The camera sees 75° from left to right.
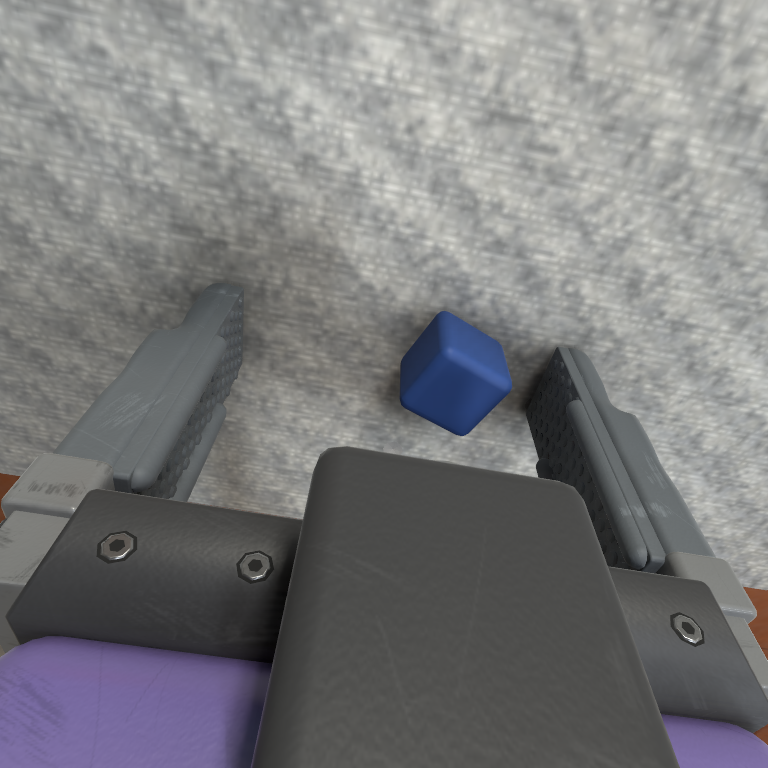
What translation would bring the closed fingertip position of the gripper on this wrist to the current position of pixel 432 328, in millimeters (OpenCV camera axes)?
(10, -7, -14)

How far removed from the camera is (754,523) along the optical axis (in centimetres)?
19.8

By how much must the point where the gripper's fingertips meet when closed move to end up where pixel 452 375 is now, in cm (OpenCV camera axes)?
(1.5, 0.7, -2.5)

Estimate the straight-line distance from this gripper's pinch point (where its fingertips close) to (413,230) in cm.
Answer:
4.0

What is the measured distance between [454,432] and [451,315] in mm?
34

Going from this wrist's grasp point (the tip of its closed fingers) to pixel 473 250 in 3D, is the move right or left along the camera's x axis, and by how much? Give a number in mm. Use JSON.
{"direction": "right", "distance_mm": 21}

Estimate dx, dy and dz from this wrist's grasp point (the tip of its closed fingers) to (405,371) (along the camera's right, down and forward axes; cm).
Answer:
(0.3, 0.6, -1.1)

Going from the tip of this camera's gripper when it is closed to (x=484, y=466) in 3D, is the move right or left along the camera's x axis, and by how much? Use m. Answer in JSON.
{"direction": "right", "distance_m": 0.034}

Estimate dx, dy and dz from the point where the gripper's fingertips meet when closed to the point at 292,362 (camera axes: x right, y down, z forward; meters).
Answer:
(-0.033, 0.002, 0.004)

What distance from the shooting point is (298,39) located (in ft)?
0.361

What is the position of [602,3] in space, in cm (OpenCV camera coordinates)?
(4.5, -7.9, 10.4)

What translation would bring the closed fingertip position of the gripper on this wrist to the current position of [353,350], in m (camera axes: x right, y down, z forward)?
(-0.013, -0.001, 0.000)

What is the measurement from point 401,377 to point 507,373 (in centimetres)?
3.0

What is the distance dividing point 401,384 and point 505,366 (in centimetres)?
3.0

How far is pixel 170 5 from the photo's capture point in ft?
0.352

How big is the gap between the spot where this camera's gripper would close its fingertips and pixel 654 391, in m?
0.085

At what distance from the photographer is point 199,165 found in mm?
127

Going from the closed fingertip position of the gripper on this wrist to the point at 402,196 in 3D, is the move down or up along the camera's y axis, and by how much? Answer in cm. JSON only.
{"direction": "up", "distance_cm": 3.9}

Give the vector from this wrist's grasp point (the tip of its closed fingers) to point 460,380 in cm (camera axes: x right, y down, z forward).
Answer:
(1.7, 0.8, -2.5)

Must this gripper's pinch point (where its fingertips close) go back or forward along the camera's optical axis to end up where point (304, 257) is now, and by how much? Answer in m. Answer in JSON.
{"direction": "back", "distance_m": 0.018}
